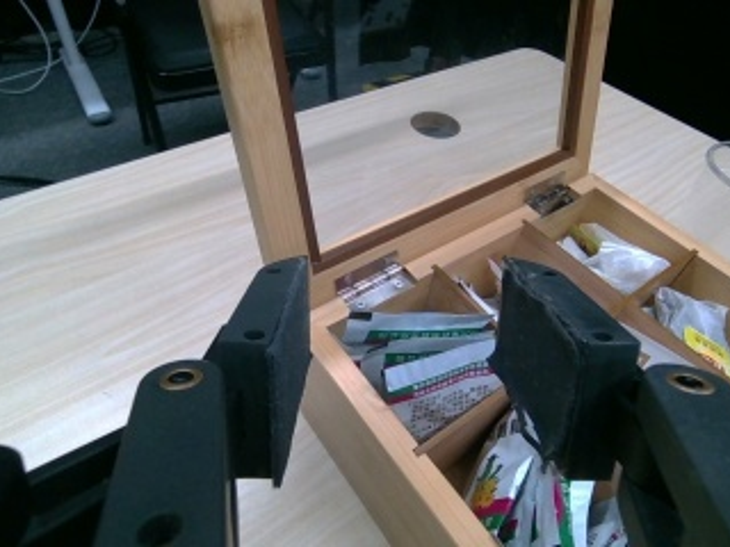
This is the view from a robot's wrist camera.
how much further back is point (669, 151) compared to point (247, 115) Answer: about 30.9 cm
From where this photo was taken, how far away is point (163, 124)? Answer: about 152.3 cm
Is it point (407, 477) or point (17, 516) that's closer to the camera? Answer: point (17, 516)
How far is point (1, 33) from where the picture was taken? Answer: about 174.0 cm
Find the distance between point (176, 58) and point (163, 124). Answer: about 58.3 cm
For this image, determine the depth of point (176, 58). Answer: about 99.4 cm
